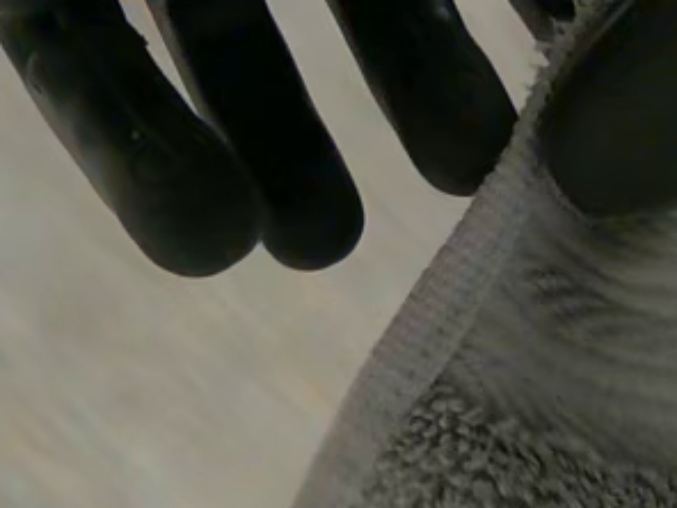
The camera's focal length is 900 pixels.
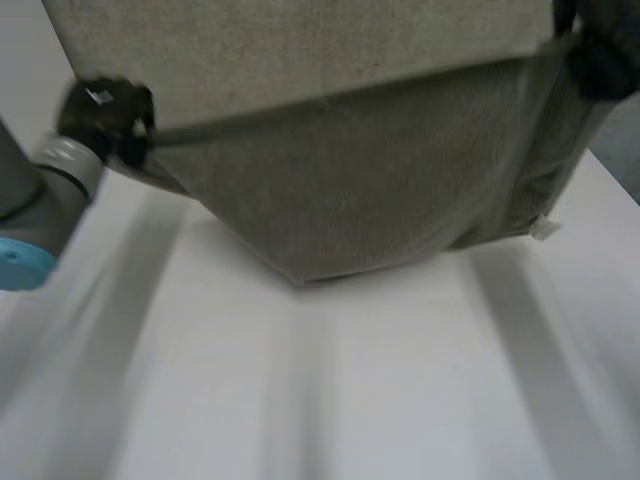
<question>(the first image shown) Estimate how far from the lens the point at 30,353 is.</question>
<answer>Approximately 22.2 inches.</answer>
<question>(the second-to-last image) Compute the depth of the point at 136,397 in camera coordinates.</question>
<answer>Its depth is about 22.4 inches.</answer>
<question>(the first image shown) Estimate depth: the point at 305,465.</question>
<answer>22.8 inches, roughly.</answer>
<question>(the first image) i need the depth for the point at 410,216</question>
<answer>Approximately 22.7 inches.</answer>
